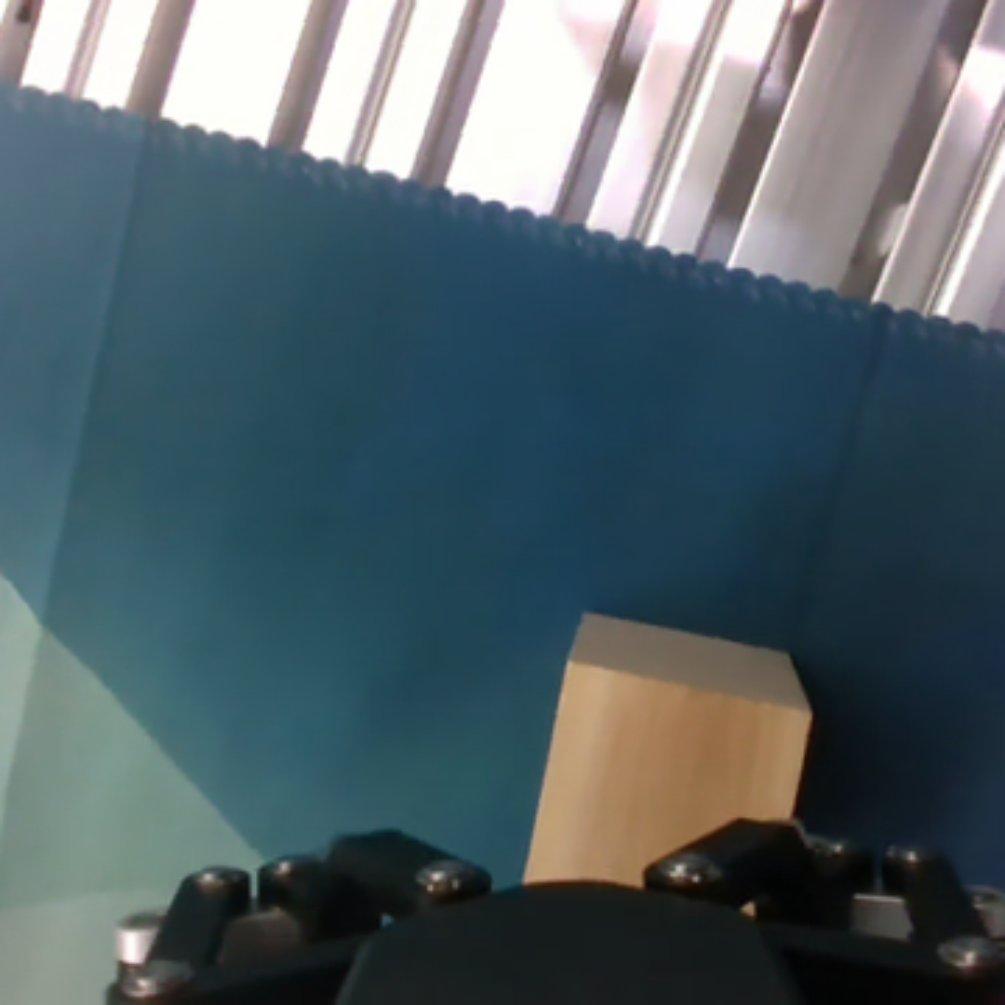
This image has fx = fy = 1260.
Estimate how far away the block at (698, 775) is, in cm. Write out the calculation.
Physical size ≈ 6.0 cm
Edge pixels: (550, 745), (796, 795)
Apparent size = sqrt((796 - 550)^2 + (795 - 745)^2) = 251 px
Depth = focal length * physical size / apparent size = 1260 * 6.0 / 251 = 30.1 cm
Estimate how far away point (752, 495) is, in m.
0.35
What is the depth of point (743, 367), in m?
0.35
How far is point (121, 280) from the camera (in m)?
0.36
